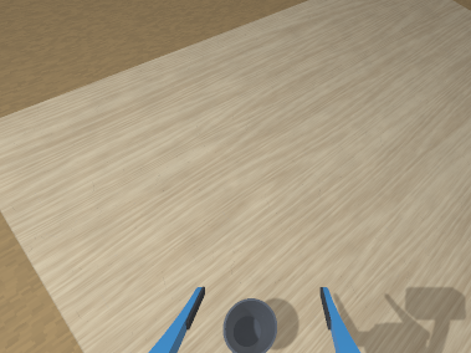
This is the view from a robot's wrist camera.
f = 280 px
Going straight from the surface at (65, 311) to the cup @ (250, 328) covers 11.3 inches.
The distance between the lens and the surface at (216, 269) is 19.7 inches.
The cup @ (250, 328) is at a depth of 17.5 inches.
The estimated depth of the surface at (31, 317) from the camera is 41.7 inches.
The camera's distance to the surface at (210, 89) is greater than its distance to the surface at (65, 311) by 10.5 inches.
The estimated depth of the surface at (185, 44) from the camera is 73.8 inches.
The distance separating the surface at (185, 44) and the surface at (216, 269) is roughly 67.5 inches.
